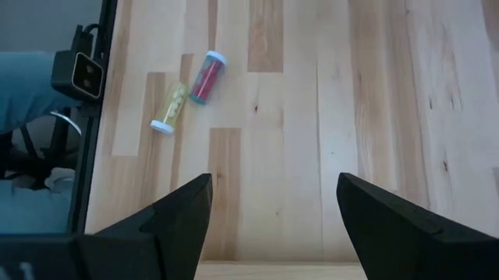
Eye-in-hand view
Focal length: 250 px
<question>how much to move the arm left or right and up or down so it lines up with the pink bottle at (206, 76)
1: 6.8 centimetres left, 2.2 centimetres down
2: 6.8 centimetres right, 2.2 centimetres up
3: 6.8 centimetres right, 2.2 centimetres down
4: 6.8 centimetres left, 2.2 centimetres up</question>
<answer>4</answer>
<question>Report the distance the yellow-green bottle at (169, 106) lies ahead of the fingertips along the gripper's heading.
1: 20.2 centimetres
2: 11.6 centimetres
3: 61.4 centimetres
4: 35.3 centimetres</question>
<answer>1</answer>
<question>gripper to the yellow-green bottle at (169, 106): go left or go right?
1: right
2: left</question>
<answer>2</answer>
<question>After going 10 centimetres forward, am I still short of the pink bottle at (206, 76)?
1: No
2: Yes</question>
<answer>2</answer>
